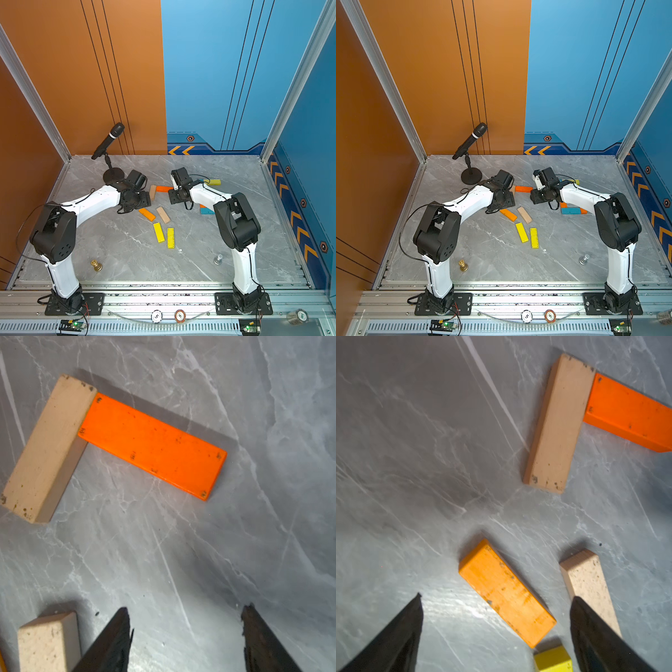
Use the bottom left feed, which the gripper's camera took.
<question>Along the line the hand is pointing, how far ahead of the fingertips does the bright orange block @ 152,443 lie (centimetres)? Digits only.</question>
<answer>6.4</answer>
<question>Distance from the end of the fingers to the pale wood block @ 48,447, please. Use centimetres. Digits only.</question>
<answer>12.5</answer>
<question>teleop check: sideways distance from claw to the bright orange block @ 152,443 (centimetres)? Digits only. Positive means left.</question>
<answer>2.2</answer>
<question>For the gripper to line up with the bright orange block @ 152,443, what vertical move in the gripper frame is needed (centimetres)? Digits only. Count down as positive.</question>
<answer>-5.6</answer>
